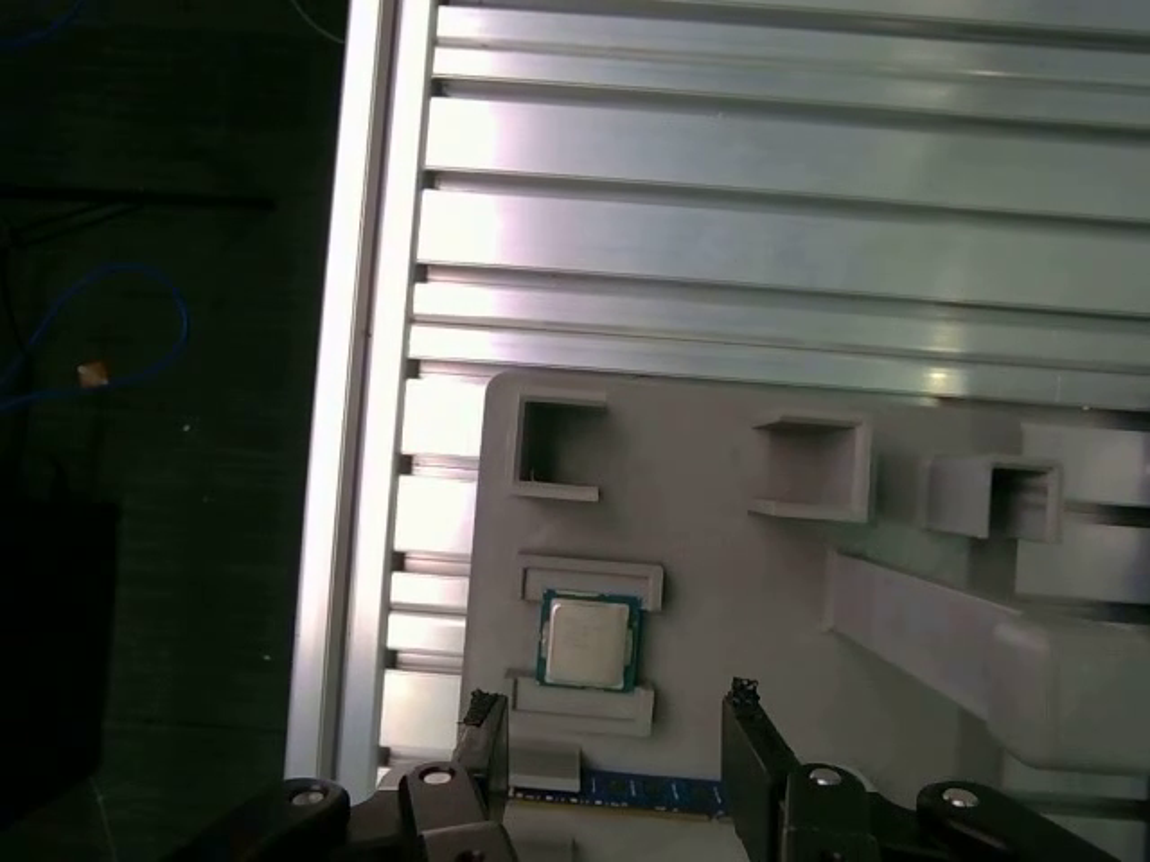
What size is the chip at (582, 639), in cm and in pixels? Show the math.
True span ≈ 3.7 cm
Endpoints: (541, 636), (638, 645)
Apparent span = √((638 − 541)² + (645 − 636)²) = 97 px
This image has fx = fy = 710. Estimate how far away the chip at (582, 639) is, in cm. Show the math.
Distance from the camera = focal length × true span ÷ apparent span = 710 × 3.7 ÷ 97 = 27.1 cm
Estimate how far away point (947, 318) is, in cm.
29.4
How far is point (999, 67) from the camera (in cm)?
29.6
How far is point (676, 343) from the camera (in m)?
0.294
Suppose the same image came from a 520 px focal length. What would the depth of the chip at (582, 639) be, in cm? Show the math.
Distance from the camera = focal length × true span ÷ apparent span = 520 × 3.7 ÷ 97 = 19.8 cm
